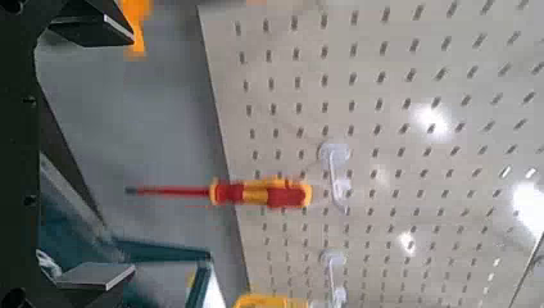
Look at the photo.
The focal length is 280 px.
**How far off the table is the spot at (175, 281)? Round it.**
0 cm

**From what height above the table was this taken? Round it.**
33 cm

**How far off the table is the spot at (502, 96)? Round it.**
2 cm

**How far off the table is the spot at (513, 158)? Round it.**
2 cm

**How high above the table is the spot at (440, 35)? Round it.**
2 cm

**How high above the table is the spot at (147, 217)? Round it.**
0 cm

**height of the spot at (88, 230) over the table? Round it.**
14 cm

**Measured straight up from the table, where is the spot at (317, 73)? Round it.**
2 cm

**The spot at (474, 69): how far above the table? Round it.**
2 cm

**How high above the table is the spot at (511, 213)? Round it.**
2 cm

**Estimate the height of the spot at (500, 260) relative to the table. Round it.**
2 cm

